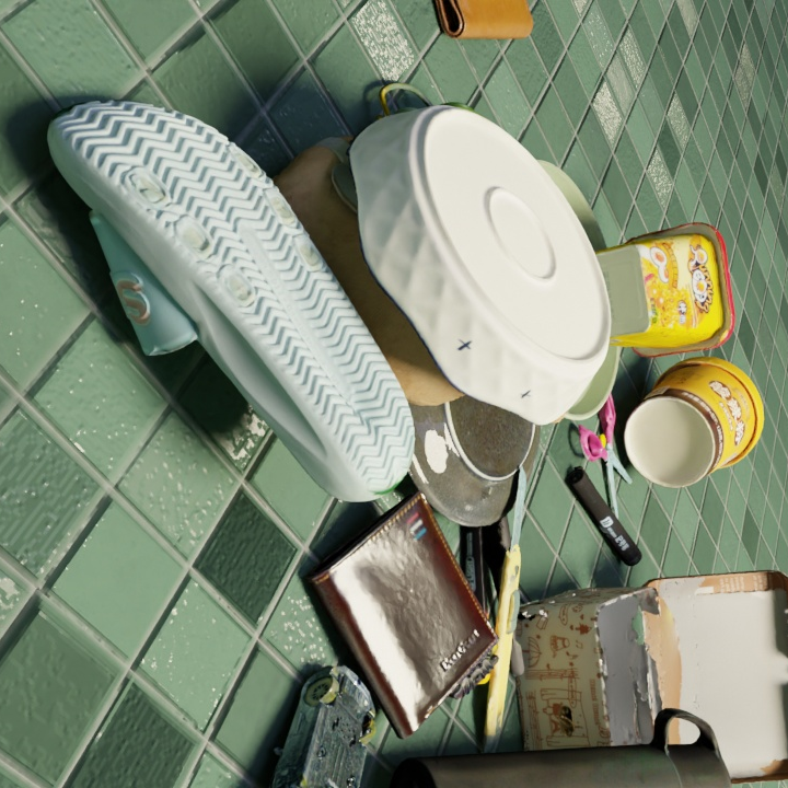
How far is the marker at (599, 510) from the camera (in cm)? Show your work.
Opposite edges: (569, 468), (635, 565)
Actual size parallel to the image plane ~ 10.7 cm
Size in pixels = sqrt((635 - 569)**2 + (565 - 468)**2) = 117 px
Focal length ~ 1000 px
Depth = focal length * actual size / size in pixels = 1000 * 10.7 / 117 = 91.5 cm
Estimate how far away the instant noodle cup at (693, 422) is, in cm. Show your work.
Opposite edges: (625, 424), (764, 424)
Actual size parallel to the image plane ~ 13.8 cm
Size in pixels = 764 - 625 = 139 px
Depth = focal length * actual size / size in pixels = 1000 * 13.8 / 139 = 99.3 cm
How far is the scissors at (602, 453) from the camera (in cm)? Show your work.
Opposite edges: (609, 395), (616, 515)
Actual size parallel to the image plane ~ 11.4 cm
Size in pixels = sqrt((616 - 609)**2 + (515 - 395)**2) = 120 px
Depth = focal length * actual size / size in pixels = 1000 * 11.4 / 120 = 95.0 cm
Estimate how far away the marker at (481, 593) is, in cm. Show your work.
Opposite edges: (471, 527), (485, 684)
Actual size parallel to the image plane ~ 11.4 cm
Size in pixels = sqrt((485 - 471)**2 + (684 - 527)**2) = 158 px
Depth = focal length * actual size / size in pixels = 1000 * 11.4 / 158 = 72.2 cm
